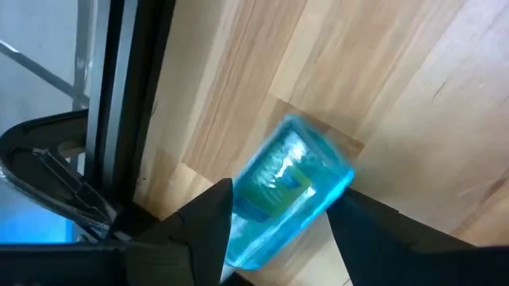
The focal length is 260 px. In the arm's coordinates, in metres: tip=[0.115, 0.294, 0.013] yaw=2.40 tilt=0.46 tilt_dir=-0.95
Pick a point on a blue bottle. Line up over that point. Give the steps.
Blue bottle: at (296, 175)
Spot straight below the gripper: (280, 190)
Error right in the image ≈ 0.012 m
Error up in the image ≈ 0.014 m
Image right, in the arm's axes = (cos(yaw), sin(yaw)) = (cos(2.40), sin(2.40)) = (-0.737, 0.675)
Image up, in the arm's axes = (-sin(yaw), cos(yaw)) = (-0.675, -0.737)
Move = error right * image right + error up * image up = 0.012 * (-0.737, 0.675) + 0.014 * (-0.675, -0.737) = (-0.018, -0.002) m
Goal = tip + move = (0.115, 0.294) + (-0.018, -0.002) = (0.097, 0.292) m
Length of the move = sqrt((-0.018)^2 + (-0.002)^2) = 0.018 m
Already lined up (within 0.02 m)? 0.018 < 0.02, so yes
